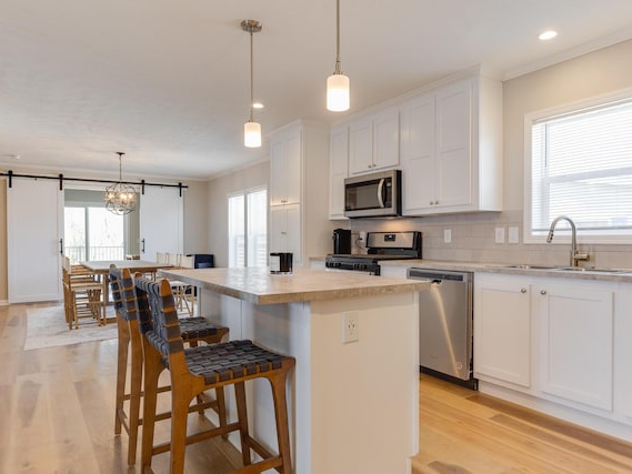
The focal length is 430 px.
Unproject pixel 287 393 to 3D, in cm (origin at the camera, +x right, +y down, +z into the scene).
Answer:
(-12, 63, 171)

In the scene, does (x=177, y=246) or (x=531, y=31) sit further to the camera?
(x=177, y=246)

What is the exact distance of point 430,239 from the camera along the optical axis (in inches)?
156

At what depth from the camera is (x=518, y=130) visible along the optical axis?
3.26 meters

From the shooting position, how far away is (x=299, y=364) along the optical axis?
1645 mm

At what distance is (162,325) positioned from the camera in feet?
4.93

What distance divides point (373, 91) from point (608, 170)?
6.07ft

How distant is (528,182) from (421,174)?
2.74 feet

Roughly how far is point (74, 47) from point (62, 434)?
2.38 m

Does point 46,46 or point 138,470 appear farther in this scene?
point 46,46

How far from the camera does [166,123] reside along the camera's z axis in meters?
4.60

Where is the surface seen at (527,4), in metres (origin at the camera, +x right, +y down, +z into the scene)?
(1.14, -1.25, 2.31)

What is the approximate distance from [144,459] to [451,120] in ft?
9.93

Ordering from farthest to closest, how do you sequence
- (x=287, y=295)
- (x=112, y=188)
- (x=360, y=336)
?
(x=112, y=188)
(x=360, y=336)
(x=287, y=295)

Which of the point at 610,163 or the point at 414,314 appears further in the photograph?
the point at 610,163

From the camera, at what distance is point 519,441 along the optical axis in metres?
2.30

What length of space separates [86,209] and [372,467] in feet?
32.3

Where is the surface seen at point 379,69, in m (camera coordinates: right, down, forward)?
(0.47, -1.26, 3.21)

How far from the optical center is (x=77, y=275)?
5.81m

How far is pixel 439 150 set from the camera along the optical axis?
3.49 m

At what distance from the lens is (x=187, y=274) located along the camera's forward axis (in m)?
2.25

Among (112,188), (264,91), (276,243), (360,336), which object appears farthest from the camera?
(112,188)

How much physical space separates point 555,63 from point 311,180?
7.93 ft
